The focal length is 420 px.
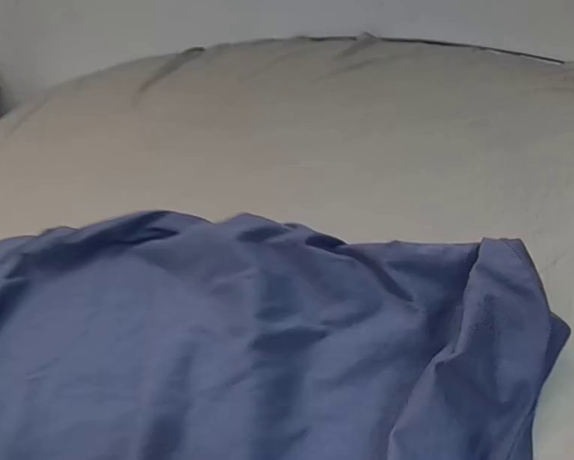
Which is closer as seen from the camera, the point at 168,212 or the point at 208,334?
the point at 208,334

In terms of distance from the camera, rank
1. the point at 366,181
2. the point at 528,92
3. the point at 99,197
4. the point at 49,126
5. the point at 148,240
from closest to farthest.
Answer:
the point at 148,240 → the point at 366,181 → the point at 99,197 → the point at 528,92 → the point at 49,126

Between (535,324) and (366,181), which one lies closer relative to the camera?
(535,324)

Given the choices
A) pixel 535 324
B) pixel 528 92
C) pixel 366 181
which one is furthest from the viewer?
pixel 528 92

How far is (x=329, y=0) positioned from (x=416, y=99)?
2.004 feet

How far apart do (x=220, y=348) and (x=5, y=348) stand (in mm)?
211

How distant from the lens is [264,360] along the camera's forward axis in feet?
0.757

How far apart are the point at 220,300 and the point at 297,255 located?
0.194 feet

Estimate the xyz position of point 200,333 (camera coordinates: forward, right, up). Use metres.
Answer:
(0.258, -0.055, -0.062)

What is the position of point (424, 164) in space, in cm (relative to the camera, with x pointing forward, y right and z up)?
(43.9, 14.2, 7.5)

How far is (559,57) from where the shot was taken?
91.9 cm

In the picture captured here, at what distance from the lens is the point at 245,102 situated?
2.314 ft

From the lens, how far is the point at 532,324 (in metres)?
0.199

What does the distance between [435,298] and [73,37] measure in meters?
1.544

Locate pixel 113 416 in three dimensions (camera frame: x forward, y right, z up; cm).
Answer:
(22.5, -10.8, -10.2)

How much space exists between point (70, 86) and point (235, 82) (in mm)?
805

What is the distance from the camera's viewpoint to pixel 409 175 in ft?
1.381

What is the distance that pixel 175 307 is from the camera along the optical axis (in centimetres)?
28.5

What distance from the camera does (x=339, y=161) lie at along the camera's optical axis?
46.5 centimetres

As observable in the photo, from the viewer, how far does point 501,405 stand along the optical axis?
6.86 inches

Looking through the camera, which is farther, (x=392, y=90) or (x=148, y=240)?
(x=392, y=90)

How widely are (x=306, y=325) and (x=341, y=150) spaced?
28.8cm

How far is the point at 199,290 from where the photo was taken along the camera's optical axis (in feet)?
0.957
